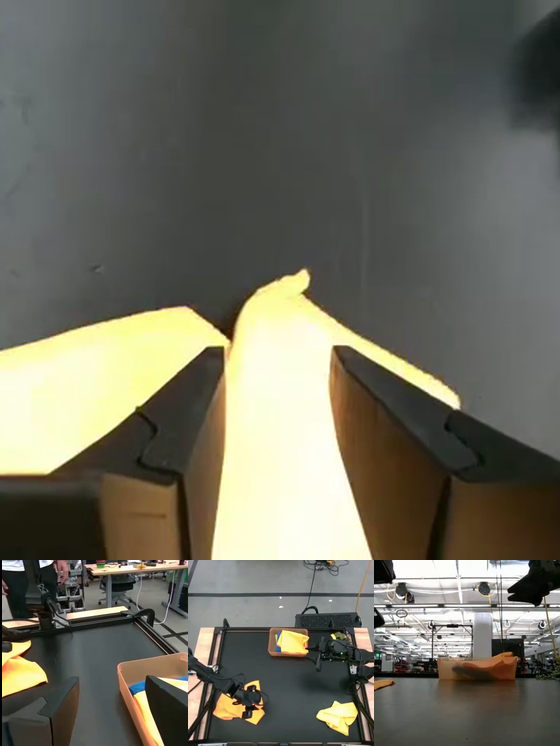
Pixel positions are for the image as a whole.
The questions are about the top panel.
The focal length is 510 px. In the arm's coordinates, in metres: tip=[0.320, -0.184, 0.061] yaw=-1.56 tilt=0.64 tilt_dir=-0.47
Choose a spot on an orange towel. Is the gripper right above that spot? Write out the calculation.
Orange towel: at (274, 334)
Going straight down, the gripper lands at: (202, 379)
Gap right in the picture ≈ 0.020 m
Gap up in the picture ≈ 0.014 m
Picture right, in the arm's axes = (cos(yaw), sin(yaw)) = (cos(-1.56), sin(-1.56)) = (0.011, -1.000)
Picture up, in the arm's axes = (-sin(yaw), cos(yaw)) = (1.000, 0.011)
Move = gap right * picture right + gap up * picture up = 0.020 * (0.011, -1.000) + 0.014 * (1.000, 0.011) = (0.014, -0.020) m
Target = tip + move = (0.320, -0.184) + (0.014, -0.020) = (0.334, -0.204) m
Distance to move = sqrt(0.014^2 + (-0.020)^2) = 0.024 m
Lined up (within 0.02 m)? 0.024 >= 0.02, so no
